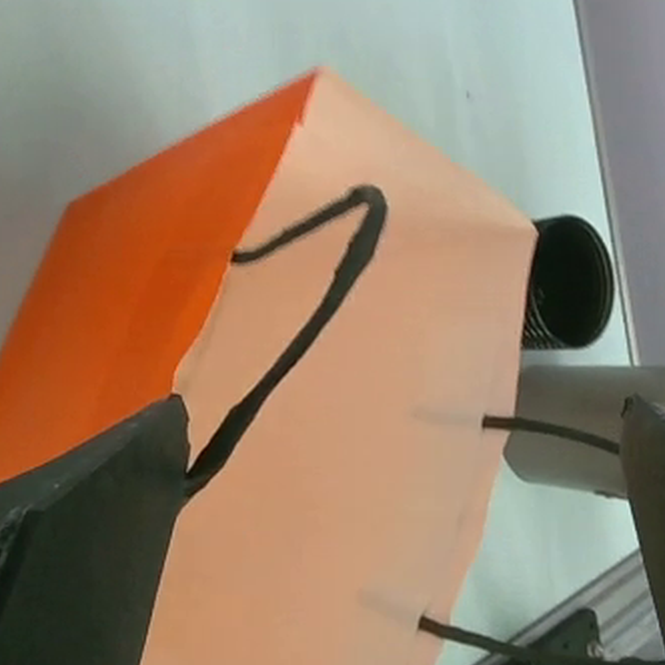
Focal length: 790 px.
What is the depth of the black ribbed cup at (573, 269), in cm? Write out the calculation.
True size ~ 8.8 cm
Edges: (564, 348), (580, 219)
Apparent size = sqrt((580 - 564)**2 + (348 - 219)**2) = 130 px
Distance from the camera = focal length * true size / apparent size = 790 * 8.8 / 130 = 53.5 cm
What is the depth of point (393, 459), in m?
0.289
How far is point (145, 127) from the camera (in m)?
0.479
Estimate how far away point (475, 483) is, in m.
0.308
